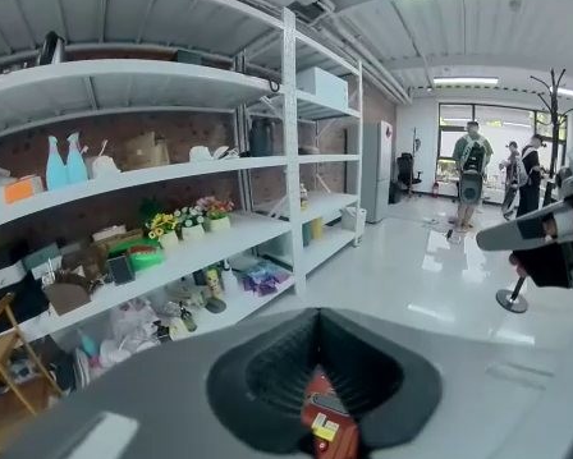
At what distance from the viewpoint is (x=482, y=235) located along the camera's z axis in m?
0.143

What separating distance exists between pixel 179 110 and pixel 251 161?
29.02 inches

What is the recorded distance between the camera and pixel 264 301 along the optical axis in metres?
1.203

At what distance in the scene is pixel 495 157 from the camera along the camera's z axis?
9.655 ft

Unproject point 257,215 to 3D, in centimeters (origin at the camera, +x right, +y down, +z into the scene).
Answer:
(-21.4, -10.3, 144.1)

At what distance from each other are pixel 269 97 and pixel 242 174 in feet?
2.048

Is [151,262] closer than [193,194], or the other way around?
[151,262]

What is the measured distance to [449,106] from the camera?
11.057 ft

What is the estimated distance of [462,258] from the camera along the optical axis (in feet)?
5.024

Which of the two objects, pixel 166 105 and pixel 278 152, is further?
pixel 278 152

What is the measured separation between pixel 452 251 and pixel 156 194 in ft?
9.275

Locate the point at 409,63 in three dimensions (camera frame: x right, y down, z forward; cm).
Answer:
(199.7, -289.9, 224.0)

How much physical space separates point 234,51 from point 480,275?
2.828 metres

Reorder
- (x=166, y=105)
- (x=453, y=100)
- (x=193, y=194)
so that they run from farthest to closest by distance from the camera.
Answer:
1. (x=453, y=100)
2. (x=193, y=194)
3. (x=166, y=105)

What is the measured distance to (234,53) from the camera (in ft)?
3.756

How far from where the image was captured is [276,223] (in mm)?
1262

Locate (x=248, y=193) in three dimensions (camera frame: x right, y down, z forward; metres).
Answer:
(-0.319, -0.298, 1.619)

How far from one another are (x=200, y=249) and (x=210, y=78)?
0.786m

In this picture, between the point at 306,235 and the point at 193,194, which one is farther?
the point at 306,235

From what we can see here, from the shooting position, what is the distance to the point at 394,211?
3201 mm

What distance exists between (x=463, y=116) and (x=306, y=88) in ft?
16.693

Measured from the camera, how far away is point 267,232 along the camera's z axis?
1.148m

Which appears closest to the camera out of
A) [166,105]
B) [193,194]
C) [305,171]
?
[166,105]
